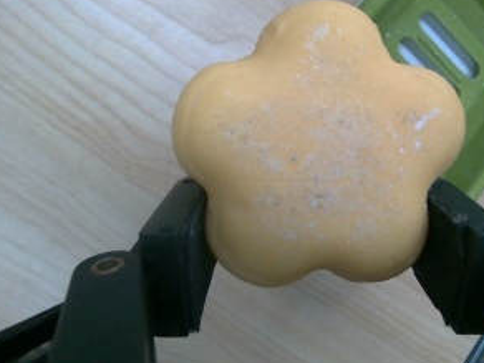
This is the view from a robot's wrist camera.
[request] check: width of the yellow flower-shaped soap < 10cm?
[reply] yes
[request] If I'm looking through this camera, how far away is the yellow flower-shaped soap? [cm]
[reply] 7.4
